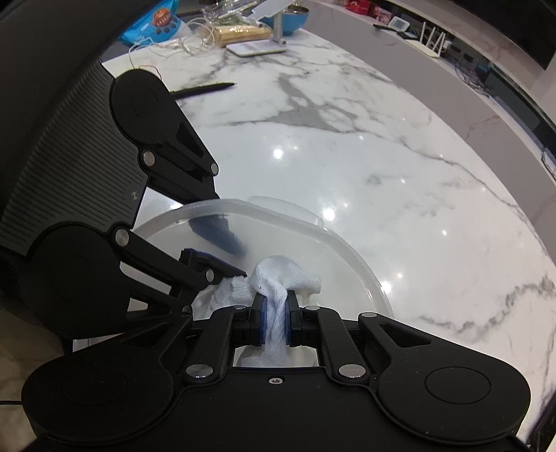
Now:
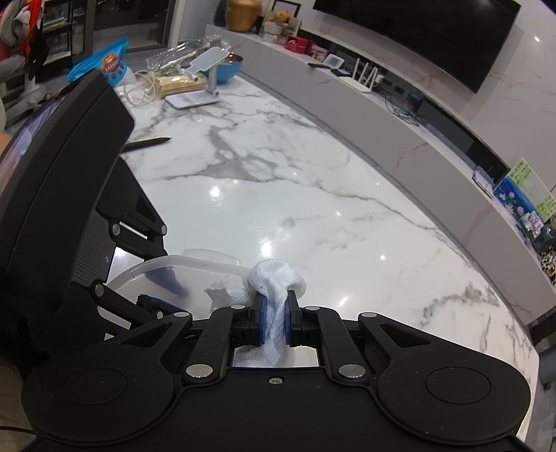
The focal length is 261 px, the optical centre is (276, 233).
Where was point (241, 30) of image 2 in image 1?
out of view
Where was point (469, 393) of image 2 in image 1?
on the gripper
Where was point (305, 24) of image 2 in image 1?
out of view
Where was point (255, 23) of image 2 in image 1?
out of view
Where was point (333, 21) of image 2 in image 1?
out of view
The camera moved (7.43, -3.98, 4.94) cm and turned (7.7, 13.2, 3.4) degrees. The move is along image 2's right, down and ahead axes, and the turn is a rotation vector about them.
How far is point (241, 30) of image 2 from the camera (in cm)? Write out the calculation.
In image 1: out of view, so can't triangulate
Estimated depth ≈ 162.7 cm
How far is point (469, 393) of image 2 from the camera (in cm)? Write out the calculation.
In image 1: it moves with the camera, so can't triangulate
Estimated depth ≈ 3.9 cm
